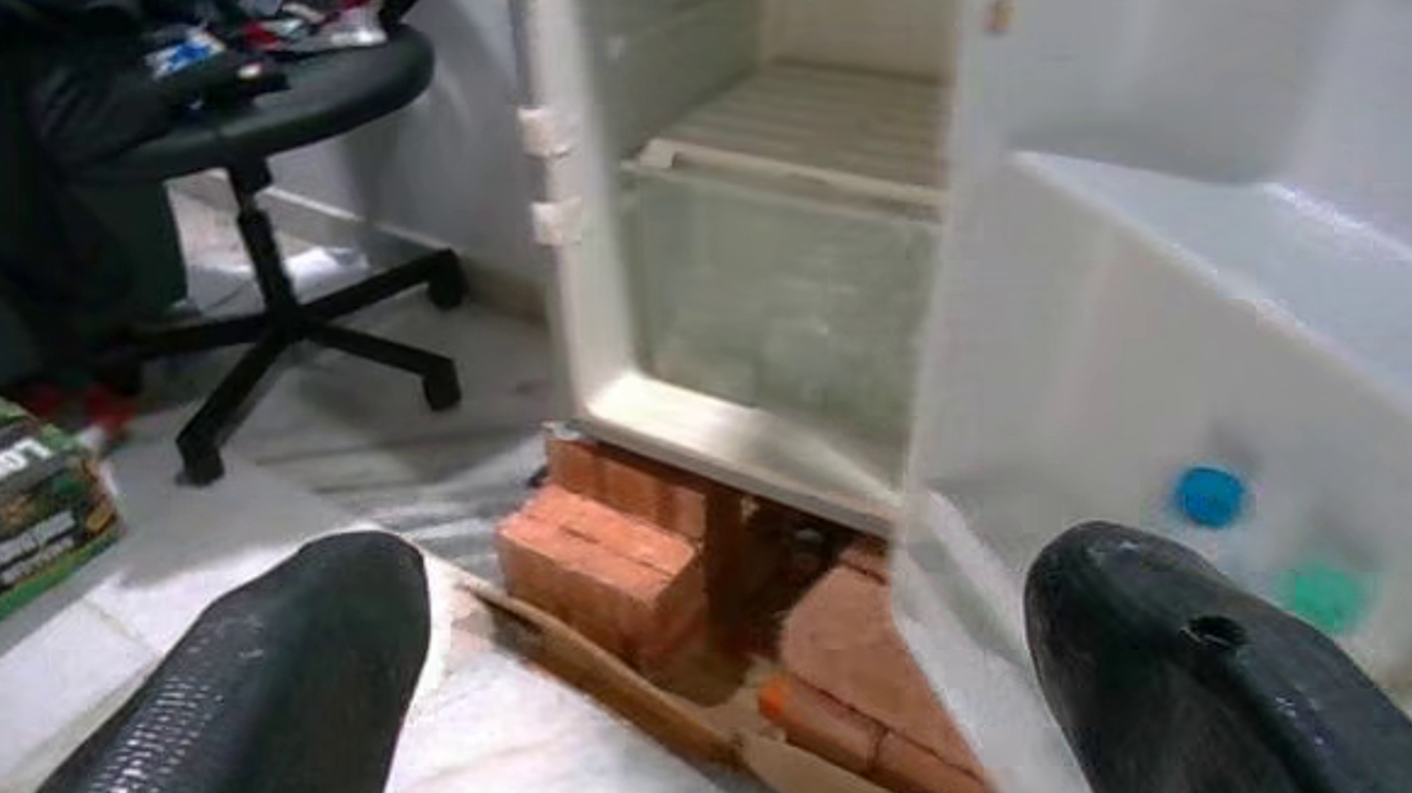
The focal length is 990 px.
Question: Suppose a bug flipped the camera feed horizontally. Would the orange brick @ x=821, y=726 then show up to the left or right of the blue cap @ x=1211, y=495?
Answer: Right.

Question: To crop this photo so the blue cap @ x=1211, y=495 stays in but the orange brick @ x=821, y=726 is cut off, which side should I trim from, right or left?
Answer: Left.

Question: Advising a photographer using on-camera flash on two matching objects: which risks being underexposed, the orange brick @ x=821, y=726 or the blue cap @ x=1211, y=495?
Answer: The orange brick.

